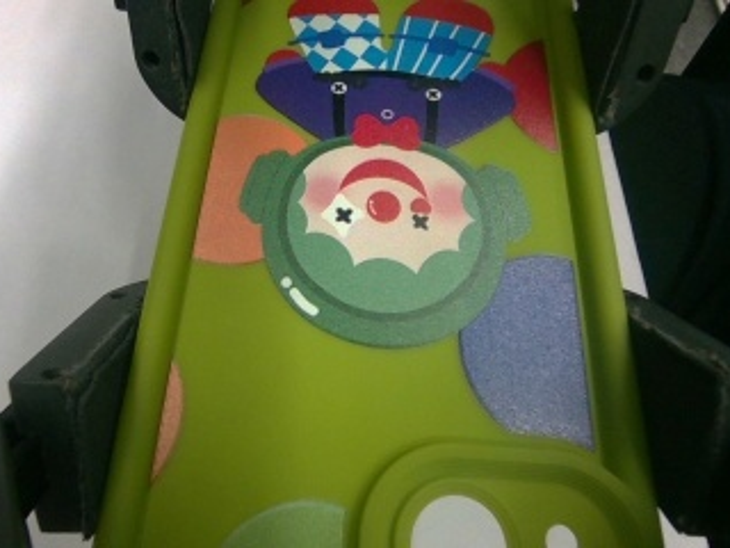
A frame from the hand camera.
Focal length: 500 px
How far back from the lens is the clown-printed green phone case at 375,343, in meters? It's 0.072m away.
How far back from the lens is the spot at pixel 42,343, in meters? It's 0.147m away.
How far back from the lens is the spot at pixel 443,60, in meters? It's 0.090m away.
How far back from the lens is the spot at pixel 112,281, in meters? It's 0.157m away.
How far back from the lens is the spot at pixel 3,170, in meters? It's 0.165m away.
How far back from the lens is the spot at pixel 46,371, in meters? It's 0.057m away.
